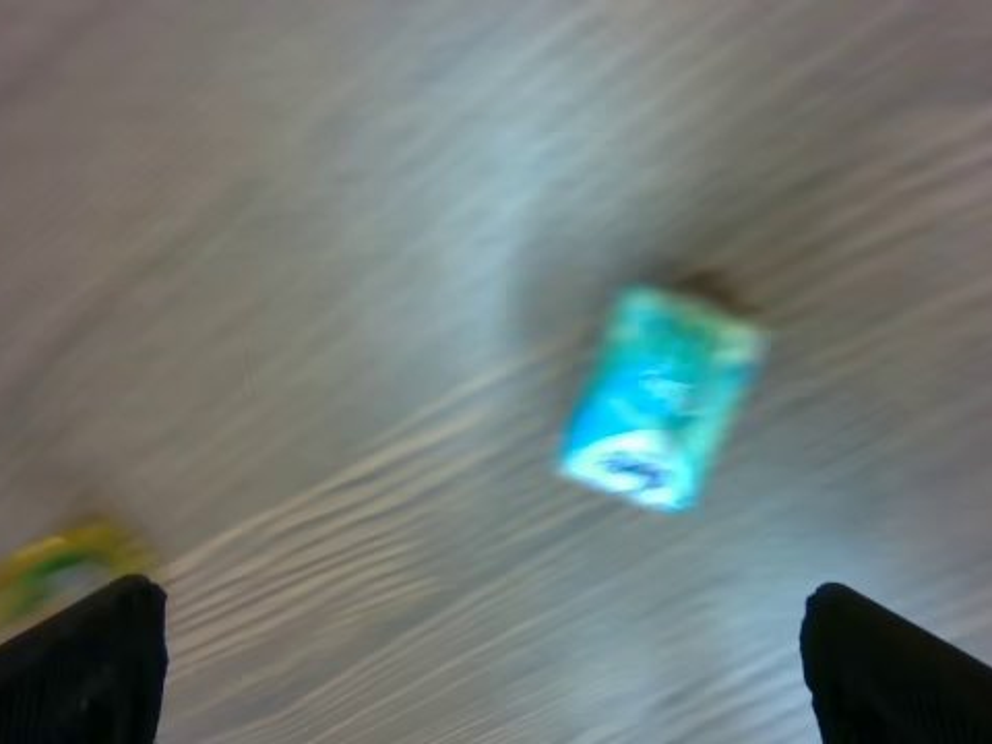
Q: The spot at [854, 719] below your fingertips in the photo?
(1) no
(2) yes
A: (2) yes
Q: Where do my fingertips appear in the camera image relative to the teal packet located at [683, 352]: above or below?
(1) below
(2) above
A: (1) below
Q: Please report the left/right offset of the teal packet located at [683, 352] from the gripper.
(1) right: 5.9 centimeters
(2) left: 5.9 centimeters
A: (1) right: 5.9 centimeters
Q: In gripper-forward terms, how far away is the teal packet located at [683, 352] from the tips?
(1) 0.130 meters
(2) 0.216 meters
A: (1) 0.130 meters
